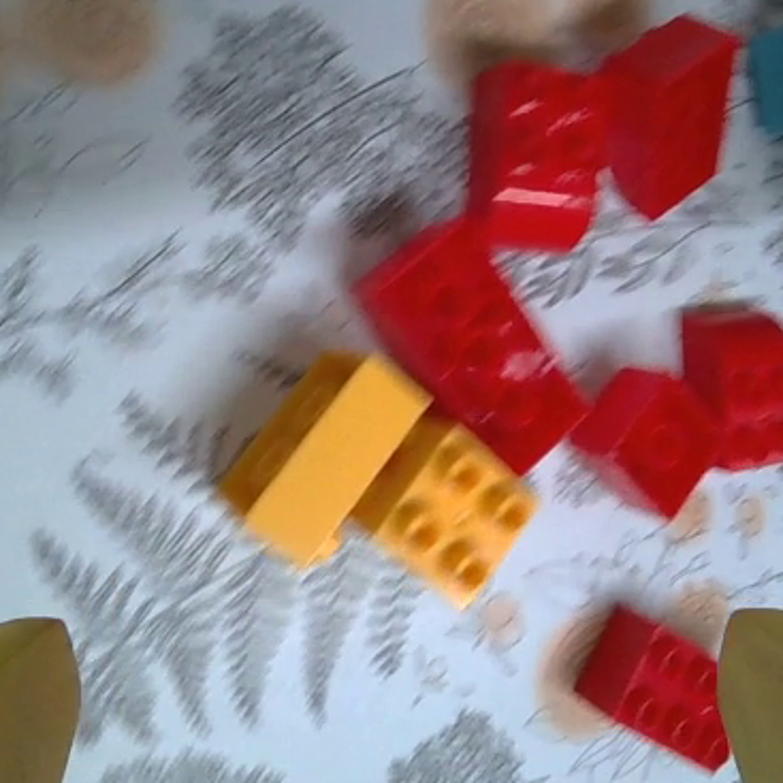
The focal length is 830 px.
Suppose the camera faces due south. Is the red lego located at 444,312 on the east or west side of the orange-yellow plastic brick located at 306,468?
west
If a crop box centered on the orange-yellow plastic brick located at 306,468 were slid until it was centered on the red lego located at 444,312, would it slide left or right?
right
